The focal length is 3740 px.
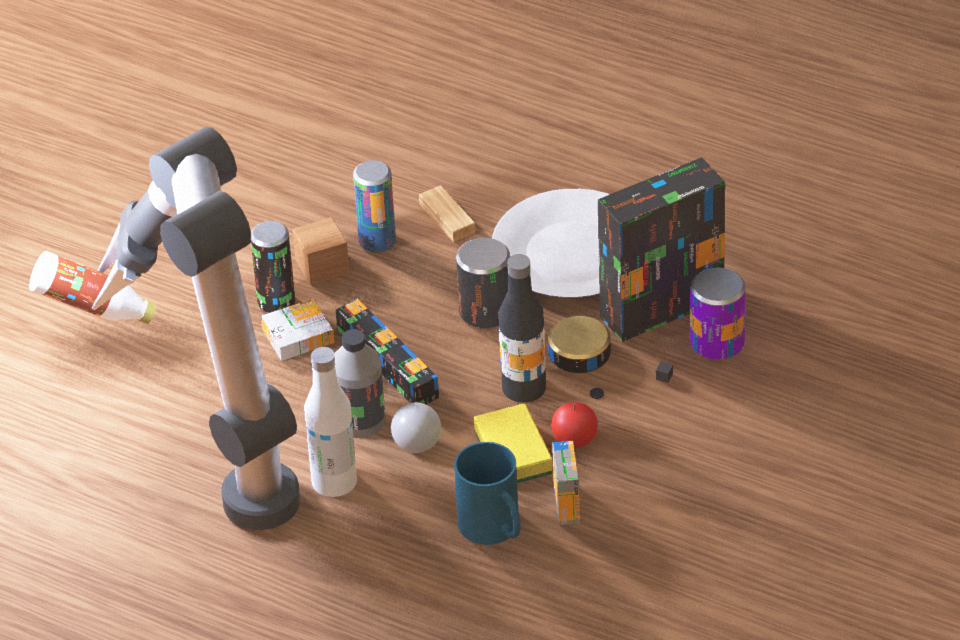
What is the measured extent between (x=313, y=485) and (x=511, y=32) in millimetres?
979

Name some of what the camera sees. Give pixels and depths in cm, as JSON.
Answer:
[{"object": "can", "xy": [718, 313], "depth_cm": 503.2}]

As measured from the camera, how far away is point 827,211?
5307 mm

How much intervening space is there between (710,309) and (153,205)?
2.505 ft

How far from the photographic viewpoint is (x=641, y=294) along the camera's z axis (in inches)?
200.31

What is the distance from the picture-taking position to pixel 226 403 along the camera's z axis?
4.788 meters

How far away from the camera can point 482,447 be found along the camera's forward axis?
15.907 ft

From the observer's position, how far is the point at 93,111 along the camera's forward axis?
552.9cm

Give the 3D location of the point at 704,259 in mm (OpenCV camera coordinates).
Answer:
(307, -83, 5110)

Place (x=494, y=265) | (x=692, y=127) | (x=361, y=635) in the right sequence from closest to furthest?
(x=361, y=635) < (x=494, y=265) < (x=692, y=127)

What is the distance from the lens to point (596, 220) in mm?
5302

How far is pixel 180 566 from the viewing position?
4856 millimetres

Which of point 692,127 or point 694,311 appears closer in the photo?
point 694,311

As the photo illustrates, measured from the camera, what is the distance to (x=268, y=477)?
4.862 m

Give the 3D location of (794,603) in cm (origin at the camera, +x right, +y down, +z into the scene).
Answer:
(40.1, 36.1, 476.8)

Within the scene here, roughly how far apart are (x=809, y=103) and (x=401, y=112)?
0.598 m

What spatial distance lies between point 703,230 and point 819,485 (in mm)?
399
